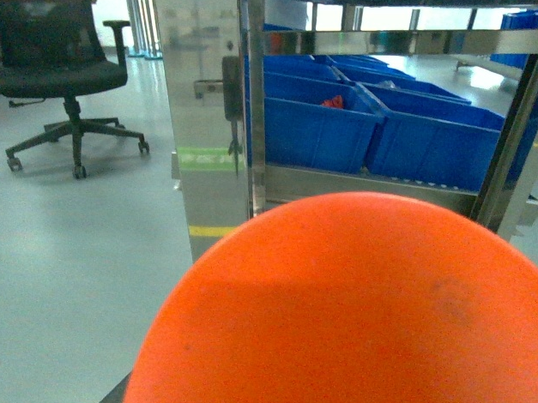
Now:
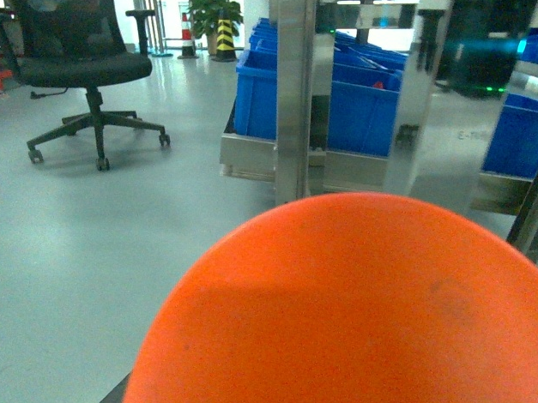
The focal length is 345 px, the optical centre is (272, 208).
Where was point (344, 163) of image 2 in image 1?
[294, 177]
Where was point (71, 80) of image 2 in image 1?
[47, 91]
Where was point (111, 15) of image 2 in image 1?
[89, 25]
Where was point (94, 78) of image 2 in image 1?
[70, 89]
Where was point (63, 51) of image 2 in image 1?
[42, 60]
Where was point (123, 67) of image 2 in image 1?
[98, 77]
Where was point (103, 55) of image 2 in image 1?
[81, 64]
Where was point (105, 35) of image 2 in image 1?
[84, 44]
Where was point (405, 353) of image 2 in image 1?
on the gripper
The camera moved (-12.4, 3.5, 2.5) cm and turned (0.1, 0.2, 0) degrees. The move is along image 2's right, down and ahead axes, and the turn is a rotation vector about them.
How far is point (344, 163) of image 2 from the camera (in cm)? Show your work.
Same point in image 1: (294, 177)
Lens distortion: small
Corrected for the turn = (294, 177) rotated by (-0.1, -0.2, 0) degrees = (293, 178)
Disparity in x = 293 - 344 = -51 px
Pixels from centre = 293 - 272 = 21 px
Depth = (focal length · move right - pixels from centre · move ahead) / disparity = (345 · (-12.4) - 21 · 2.5) / (-51) = (-4278 - 52.5) / (-51) = -4330.5 / (-51) = 84.9 cm
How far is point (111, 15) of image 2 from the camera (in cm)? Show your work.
Same point in image 1: (89, 25)
Lens distortion: small
Corrected for the turn = (89, 25) rotated by (-0.1, -0.2, 0) degrees = (88, 25)
Disparity in x = 88 - 111 = -23 px
Pixels from centre = 88 - 272 = -184 px
Depth = (focal length · move right - pixels from centre · move ahead) / disparity = (345 · (-12.4) - (-184) · 2.5) / (-23) = (-4278 - (-460)) / (-23) = -3818 / (-23) = 166.0 cm
